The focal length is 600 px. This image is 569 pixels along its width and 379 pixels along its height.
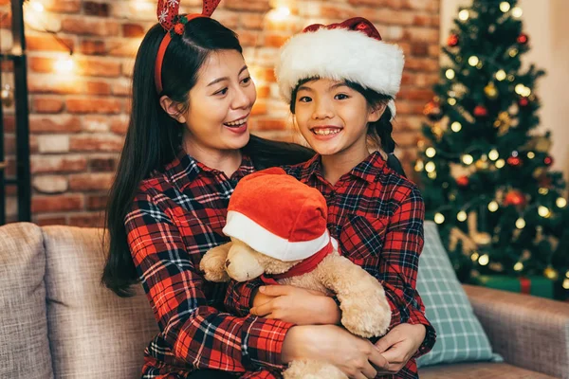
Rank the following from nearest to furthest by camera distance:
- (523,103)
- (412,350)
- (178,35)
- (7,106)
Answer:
(412,350) → (178,35) → (7,106) → (523,103)

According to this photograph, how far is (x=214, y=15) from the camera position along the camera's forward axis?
3.16 meters

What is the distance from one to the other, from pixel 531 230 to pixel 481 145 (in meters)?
0.54

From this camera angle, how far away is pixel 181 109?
1.55 m

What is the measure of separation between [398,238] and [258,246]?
1.25ft

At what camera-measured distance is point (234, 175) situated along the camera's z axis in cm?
159

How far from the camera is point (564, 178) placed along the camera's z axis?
12.5 ft

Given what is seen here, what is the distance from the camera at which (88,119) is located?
2807 mm

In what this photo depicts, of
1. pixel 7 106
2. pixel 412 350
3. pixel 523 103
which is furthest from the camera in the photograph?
pixel 523 103

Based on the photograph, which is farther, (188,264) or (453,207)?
(453,207)

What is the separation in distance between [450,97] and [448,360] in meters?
1.77

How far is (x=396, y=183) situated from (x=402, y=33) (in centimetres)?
263

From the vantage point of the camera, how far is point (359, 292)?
1.10 meters

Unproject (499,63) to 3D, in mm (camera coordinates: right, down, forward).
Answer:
(1156, -676, 3254)

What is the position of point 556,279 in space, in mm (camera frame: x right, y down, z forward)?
(1456, 480, 3238)

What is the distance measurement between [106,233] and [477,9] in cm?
242

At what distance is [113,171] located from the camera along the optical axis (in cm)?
289

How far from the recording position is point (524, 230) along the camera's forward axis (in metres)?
3.27

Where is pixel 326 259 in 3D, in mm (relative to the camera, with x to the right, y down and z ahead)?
(81, 134, 1160)

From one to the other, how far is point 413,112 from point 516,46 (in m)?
0.79

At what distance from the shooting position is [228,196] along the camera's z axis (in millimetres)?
1551

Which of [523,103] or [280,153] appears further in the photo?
[523,103]

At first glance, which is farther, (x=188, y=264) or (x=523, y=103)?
(x=523, y=103)
